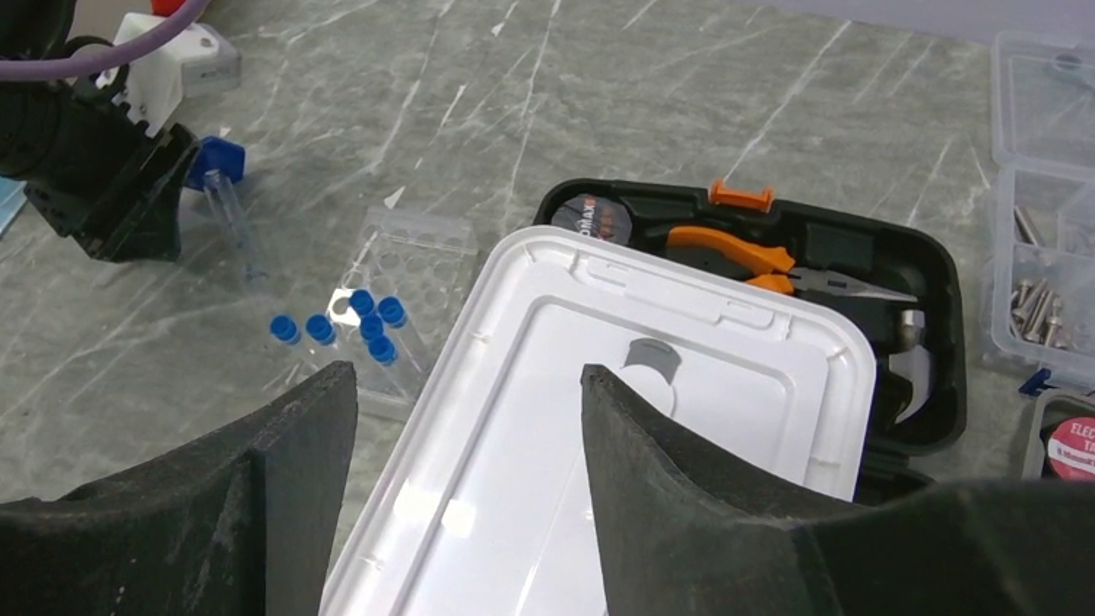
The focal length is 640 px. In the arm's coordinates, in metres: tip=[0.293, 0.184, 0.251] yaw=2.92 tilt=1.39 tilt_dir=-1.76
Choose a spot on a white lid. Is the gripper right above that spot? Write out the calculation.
White lid: at (467, 567)
Spot straight below the gripper: (537, 528)
Error right in the image ≈ -0.036 m
Error up in the image ≈ -0.018 m
Image right, in the arm's axes = (cos(yaw), sin(yaw)) = (cos(2.92), sin(2.92)) = (-0.976, 0.220)
Image up, in the arm's axes = (-sin(yaw), cos(yaw)) = (-0.220, -0.976)
Move = error right * image right + error up * image up = -0.036 * (-0.976, 0.220) + (-0.018) * (-0.220, -0.976) = (0.039, 0.010) m
New position = tip + move = (0.293, 0.184) + (0.039, 0.010) = (0.332, 0.194) m
Distance to move = sqrt(0.039^2 + 0.010^2) = 0.040 m
Lined up (within 0.02 m)? 0.040 >= 0.02, so no
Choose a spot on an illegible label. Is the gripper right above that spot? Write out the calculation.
Illegible label: at (1065, 447)
Spot straight below the gripper: (537, 528)
Error right in the image ≈ 0.275 m
Error up in the image ≈ 0.037 m
Image right, in the arm's axes = (cos(yaw), sin(yaw)) = (cos(2.92), sin(2.92)) = (-0.976, 0.220)
Image up, in the arm's axes = (-sin(yaw), cos(yaw)) = (-0.220, -0.976)
Move = error right * image right + error up * image up = 0.275 * (-0.976, 0.220) + 0.037 * (-0.220, -0.976) = (-0.277, 0.024) m
New position = tip + move = (0.293, 0.184) + (-0.277, 0.024) = (0.016, 0.208) m
Distance to move = sqrt((-0.277)^2 + 0.024^2) = 0.278 m
Lined up (within 0.02 m)? 0.278 >= 0.02, so no
